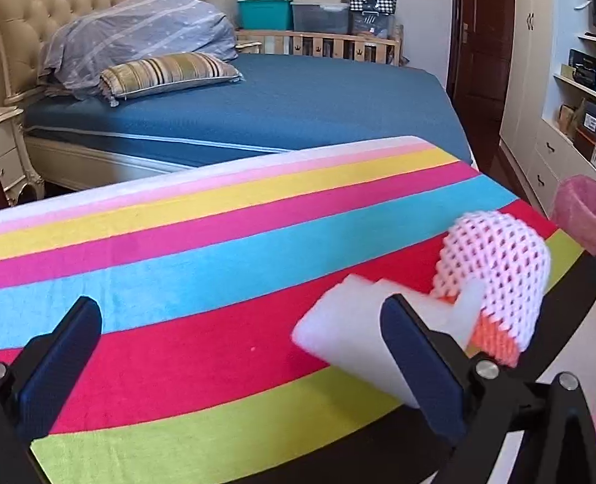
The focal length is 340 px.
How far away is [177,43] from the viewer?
5.062 ft

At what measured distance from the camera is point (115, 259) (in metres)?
0.243

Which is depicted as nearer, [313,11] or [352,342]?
[352,342]

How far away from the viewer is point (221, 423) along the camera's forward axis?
0.155 metres

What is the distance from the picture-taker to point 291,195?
1.106 feet

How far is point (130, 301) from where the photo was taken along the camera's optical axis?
0.697 feet

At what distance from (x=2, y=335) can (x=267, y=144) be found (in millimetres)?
851

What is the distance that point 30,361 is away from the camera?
0.208ft

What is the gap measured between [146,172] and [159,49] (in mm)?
825

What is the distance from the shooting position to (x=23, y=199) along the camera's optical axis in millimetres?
1247

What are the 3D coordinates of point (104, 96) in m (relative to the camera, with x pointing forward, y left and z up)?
(1.123, 0.775, 0.586)

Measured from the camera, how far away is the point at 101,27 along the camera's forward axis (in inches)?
46.18

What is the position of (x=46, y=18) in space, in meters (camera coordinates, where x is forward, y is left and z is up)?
(1.151, 1.321, 1.194)

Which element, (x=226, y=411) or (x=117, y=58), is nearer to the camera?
(x=226, y=411)

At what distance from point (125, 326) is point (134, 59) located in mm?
1622

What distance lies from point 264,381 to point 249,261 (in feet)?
0.341

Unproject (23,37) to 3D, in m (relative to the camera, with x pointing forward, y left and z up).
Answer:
(1.062, 1.373, 1.032)

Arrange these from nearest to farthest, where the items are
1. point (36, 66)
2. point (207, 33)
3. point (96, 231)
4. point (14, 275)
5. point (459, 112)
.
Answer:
point (14, 275), point (96, 231), point (36, 66), point (207, 33), point (459, 112)

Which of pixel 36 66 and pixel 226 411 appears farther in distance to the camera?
pixel 36 66

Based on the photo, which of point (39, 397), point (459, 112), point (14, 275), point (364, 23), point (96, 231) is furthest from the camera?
point (459, 112)

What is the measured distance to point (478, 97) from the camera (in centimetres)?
324.0

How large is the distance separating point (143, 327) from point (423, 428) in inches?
7.02

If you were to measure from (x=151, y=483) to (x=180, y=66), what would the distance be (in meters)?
1.374
